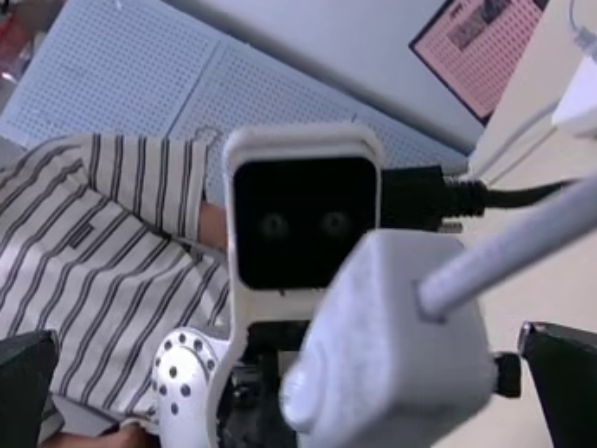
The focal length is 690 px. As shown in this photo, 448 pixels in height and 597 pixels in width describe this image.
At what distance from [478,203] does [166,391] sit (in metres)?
0.153

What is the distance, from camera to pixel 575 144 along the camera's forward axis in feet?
1.887

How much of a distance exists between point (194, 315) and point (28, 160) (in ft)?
1.266

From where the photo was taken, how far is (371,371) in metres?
0.081

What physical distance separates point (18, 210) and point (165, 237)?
24.5 centimetres

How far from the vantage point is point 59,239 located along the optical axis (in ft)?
3.514

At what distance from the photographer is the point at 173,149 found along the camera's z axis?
1.138 metres

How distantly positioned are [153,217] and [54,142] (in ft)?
0.694

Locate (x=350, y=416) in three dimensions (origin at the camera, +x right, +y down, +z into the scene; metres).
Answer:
(0.006, 0.024, 0.085)

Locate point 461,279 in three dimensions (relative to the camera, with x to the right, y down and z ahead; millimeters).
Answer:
(18, 6, 79)

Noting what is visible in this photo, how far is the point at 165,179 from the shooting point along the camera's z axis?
111.8 centimetres

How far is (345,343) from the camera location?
83 millimetres

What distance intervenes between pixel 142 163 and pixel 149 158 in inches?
0.59

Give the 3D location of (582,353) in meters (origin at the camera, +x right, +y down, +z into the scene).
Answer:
(0.035, 0.016, 0.087)

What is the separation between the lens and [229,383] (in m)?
0.195

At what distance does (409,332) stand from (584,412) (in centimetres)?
2.6

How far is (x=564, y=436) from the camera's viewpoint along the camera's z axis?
90 millimetres

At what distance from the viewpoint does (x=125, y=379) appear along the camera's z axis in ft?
3.516
